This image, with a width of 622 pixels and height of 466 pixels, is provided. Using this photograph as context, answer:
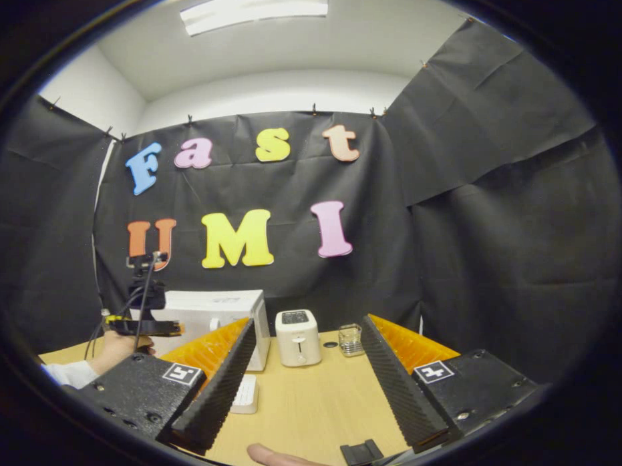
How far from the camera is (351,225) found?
105.8 cm

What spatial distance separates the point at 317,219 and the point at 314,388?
83.6 centimetres

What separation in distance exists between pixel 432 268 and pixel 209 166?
1334 mm

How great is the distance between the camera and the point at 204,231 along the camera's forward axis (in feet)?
3.314

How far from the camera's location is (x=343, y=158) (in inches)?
45.11

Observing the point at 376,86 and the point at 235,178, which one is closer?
the point at 235,178

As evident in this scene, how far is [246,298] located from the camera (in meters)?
0.671

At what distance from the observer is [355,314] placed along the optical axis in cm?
97.7

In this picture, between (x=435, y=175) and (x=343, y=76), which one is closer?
(x=435, y=175)

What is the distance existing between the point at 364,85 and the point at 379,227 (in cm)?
154.8

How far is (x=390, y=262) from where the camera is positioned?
102.1cm

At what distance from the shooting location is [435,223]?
0.875m

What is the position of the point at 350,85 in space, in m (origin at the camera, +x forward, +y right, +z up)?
(1.437, 0.373, 1.484)

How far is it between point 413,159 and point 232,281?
1154 mm

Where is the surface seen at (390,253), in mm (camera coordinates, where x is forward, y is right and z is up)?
(1029, 404, -116)

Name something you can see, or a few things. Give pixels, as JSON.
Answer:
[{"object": "white sleeve", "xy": [70, 374]}]

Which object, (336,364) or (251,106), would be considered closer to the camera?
(336,364)

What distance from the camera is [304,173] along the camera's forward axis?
1.122 metres
